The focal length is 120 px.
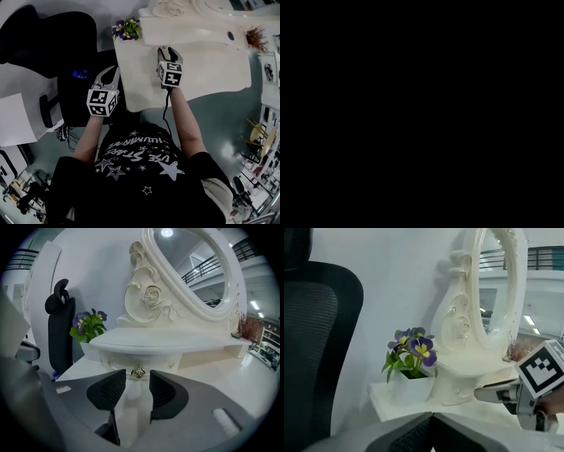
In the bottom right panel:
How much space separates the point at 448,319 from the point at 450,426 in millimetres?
303

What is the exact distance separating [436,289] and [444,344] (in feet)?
0.629

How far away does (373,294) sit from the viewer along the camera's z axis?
30.2cm

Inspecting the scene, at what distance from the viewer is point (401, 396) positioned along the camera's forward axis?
0.223 meters

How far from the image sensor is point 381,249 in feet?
0.932

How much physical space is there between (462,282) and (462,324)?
0.420 feet

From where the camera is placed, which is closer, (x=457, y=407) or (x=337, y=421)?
(x=457, y=407)

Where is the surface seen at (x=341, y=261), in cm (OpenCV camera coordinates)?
(-19.9, -19.2, 24.2)

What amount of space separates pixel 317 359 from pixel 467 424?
214 millimetres

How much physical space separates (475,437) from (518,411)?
167 millimetres

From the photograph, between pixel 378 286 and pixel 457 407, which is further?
pixel 378 286

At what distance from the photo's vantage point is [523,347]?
2.339ft

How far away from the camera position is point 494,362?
47.4 centimetres

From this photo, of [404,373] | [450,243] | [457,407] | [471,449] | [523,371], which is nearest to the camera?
[471,449]

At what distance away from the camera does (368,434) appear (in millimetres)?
61

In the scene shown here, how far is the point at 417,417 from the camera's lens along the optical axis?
3.52 inches

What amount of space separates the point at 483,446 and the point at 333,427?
0.438 m

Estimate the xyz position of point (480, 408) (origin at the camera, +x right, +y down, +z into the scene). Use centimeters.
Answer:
(14.3, 17.2, 26.2)

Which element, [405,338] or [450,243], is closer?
[405,338]

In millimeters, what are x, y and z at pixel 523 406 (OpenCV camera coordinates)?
(162, 106, 146)

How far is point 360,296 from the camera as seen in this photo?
0.624 feet

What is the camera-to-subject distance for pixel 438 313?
1.152ft

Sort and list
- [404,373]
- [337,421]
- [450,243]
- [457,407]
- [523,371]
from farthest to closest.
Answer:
1. [450,243]
2. [337,421]
3. [457,407]
4. [404,373]
5. [523,371]
